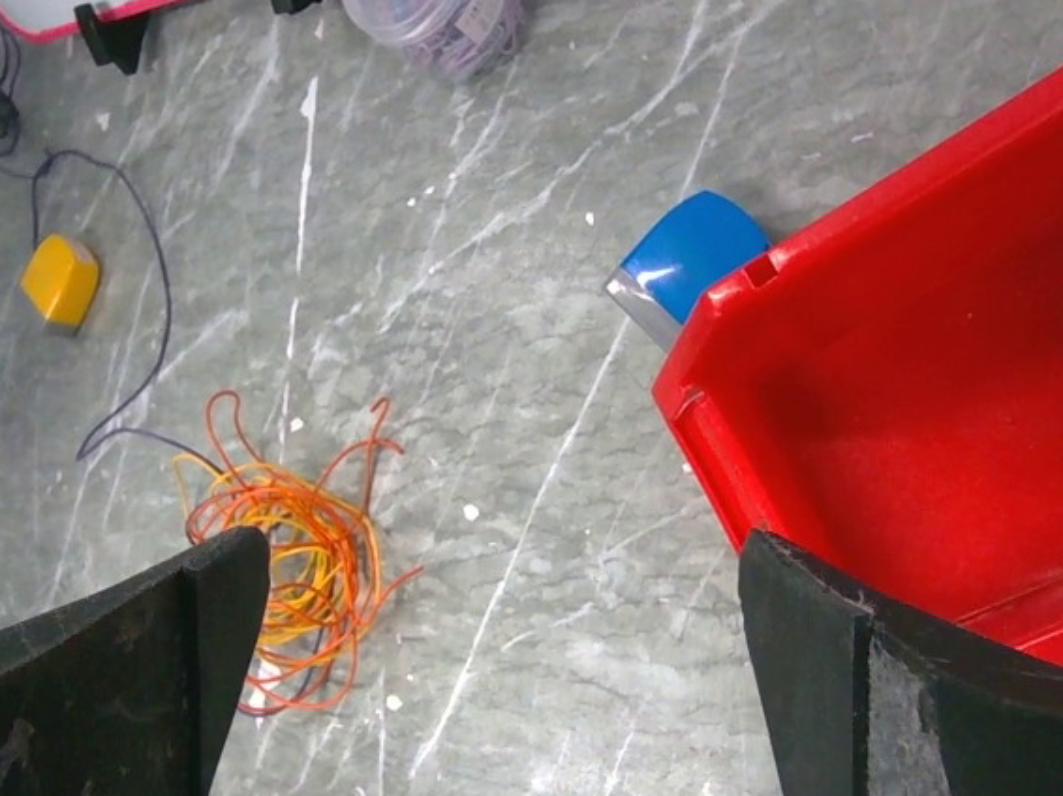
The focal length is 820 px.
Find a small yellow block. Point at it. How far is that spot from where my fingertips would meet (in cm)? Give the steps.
Where the fingertips would meet: at (501, 547), depth: about 14.9 cm
Small yellow block: at (62, 269), depth: about 47.6 cm
Ahead = object depth - fingertip depth = 47.6 - 14.9 = 32.7 cm
Right of the fingertips: about -27.1 cm
Down from the fingertips: about -12.2 cm
Straight-line distance = sqrt(ahead^2 + right^2 + down^2) = sqrt(32.7^2 + (-27.1)^2 + (-12.2)^2) = 44.2 cm
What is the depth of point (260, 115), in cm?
42.8
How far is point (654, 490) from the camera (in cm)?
30.8
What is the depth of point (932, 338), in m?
0.26
